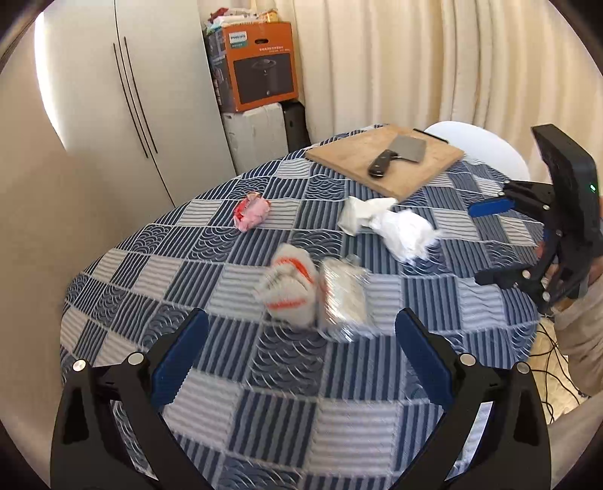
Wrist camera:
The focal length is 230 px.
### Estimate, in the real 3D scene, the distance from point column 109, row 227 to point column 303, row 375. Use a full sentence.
The direct distance between point column 109, row 227 and point column 303, row 375 works out to 59.1 inches.

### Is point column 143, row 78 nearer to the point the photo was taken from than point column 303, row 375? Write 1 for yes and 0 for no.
0

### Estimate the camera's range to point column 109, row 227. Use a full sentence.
The range from the camera to point column 109, row 227 is 42.4 inches.

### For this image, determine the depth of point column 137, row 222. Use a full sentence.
From the viewpoint of this photo, point column 137, row 222 is 47.7 inches away.

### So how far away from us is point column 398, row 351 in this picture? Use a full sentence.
Point column 398, row 351 is at a depth of 7.9 inches.

